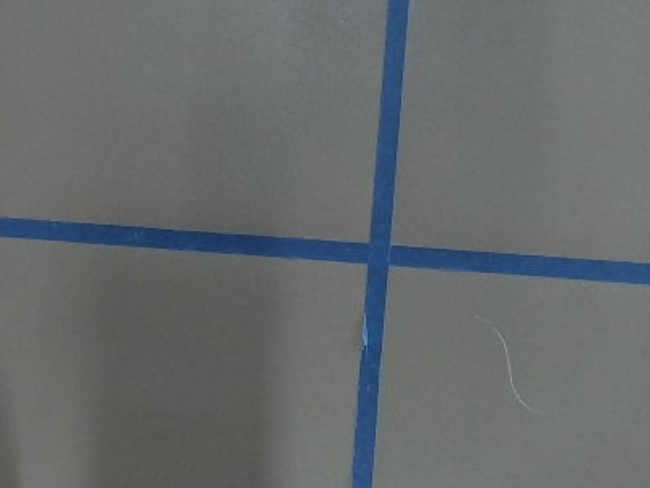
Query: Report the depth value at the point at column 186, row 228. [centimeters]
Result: 36.4 centimeters
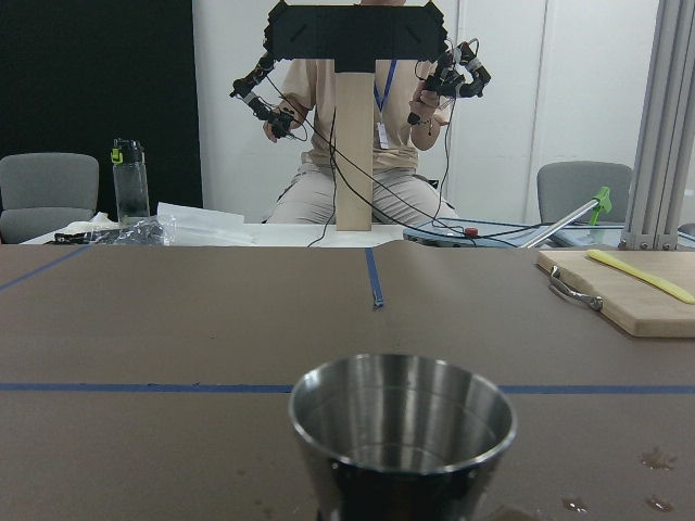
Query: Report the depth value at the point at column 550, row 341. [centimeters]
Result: 42.0 centimeters
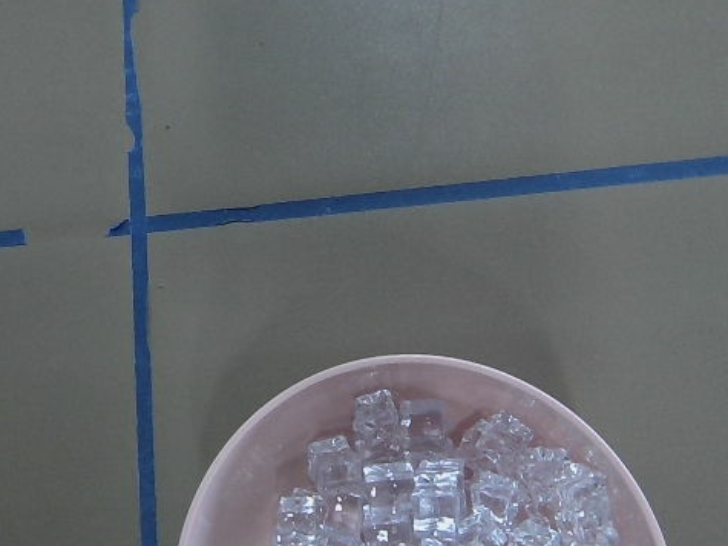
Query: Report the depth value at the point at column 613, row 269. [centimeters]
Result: 39.3 centimeters
